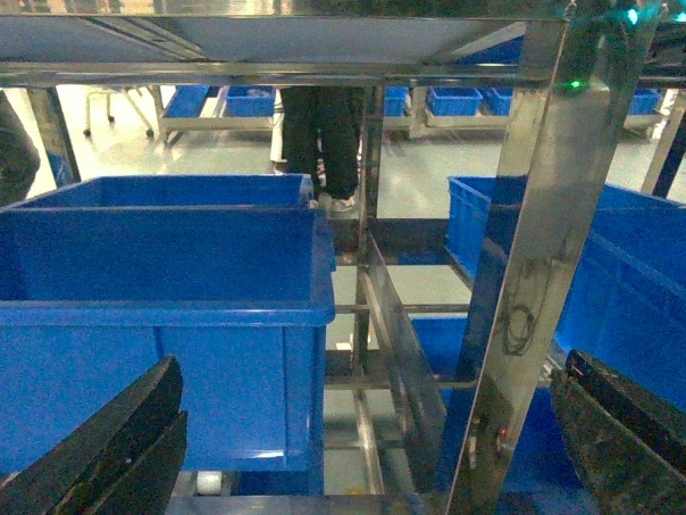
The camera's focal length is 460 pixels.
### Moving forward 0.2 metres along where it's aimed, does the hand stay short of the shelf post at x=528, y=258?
no

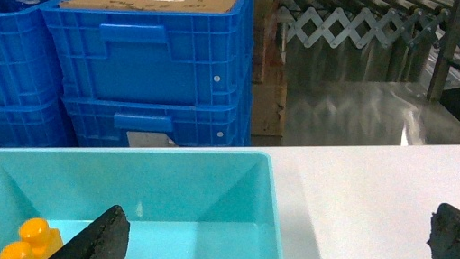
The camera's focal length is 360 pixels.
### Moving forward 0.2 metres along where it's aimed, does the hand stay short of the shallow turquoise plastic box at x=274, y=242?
no

